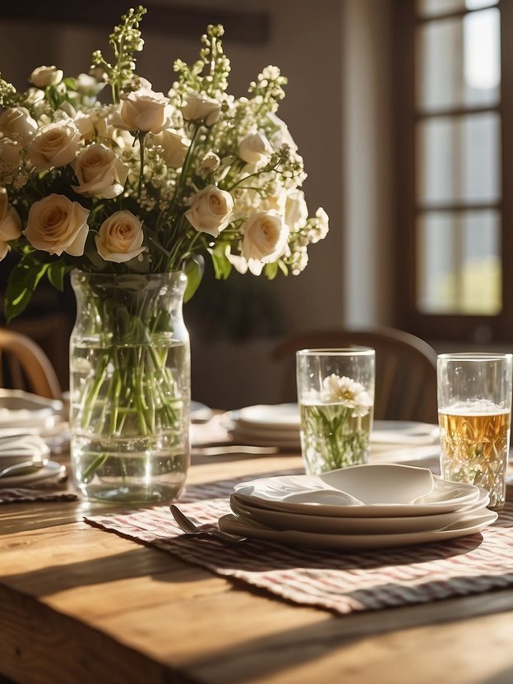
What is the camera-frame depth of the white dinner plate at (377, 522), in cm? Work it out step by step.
Edges: (230, 508), (492, 511)
Actual span across the line of sight ≈ 25.8 cm
Span in pixels = √((492 − 230)² + (511 − 508)²) = 262 px
Focal length ≈ 1140 px
Distance = focal length × actual span / span in pixels = 1140 × 25.8 / 262 = 112.3 cm
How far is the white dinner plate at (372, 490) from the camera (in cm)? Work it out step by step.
Edges: (233, 490), (482, 490)
Actual span across the line of sight ≈ 26.5 cm
Span in pixels = 482 − 233 = 249 px
Distance = focal length × actual span / span in pixels = 1140 × 26.5 / 249 = 121.3 cm
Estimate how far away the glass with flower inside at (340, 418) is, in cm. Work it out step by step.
Edges: (335, 348), (338, 468)
Actual span across the line of sight ≈ 15.5 cm
Span in pixels = √((338 − 335)² + (468 − 348)²) = 120 px
Distance = focal length × actual span / span in pixels = 1140 × 15.5 / 120 = 147.2 cm
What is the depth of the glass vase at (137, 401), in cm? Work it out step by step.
Edges: (130, 275), (128, 503)
Actual span across the line of sight ≈ 27.9 cm
Span in pixels = √((130 − 128)² + (503 − 275)²) = 228 px
Distance = focal length × actual span / span in pixels = 1140 × 27.9 / 228 = 139.5 cm
